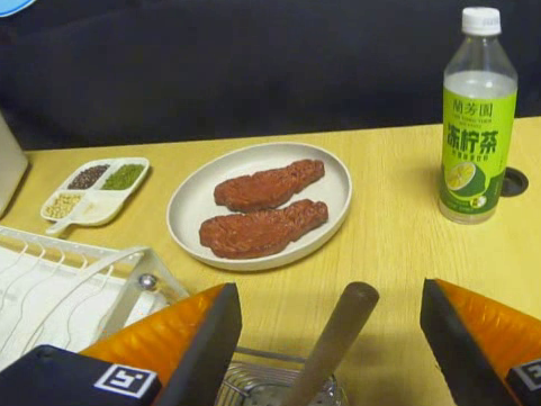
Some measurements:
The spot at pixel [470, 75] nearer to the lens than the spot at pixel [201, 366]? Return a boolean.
False

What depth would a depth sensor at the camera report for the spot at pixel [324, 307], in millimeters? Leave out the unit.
267

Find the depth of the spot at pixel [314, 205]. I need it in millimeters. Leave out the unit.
332

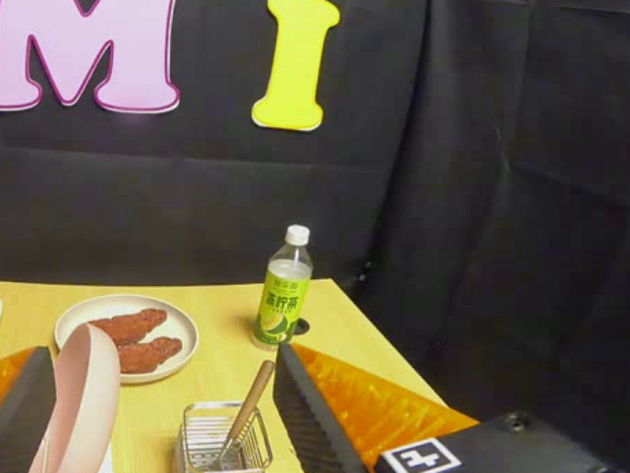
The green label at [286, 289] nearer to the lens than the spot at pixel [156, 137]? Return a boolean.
True

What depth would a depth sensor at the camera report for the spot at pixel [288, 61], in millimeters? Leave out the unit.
784

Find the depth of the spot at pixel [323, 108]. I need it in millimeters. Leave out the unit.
867

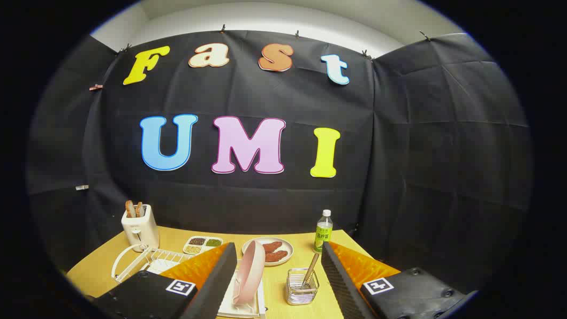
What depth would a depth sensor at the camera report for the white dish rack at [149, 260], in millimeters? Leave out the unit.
374

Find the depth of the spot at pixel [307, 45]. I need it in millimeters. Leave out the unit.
893

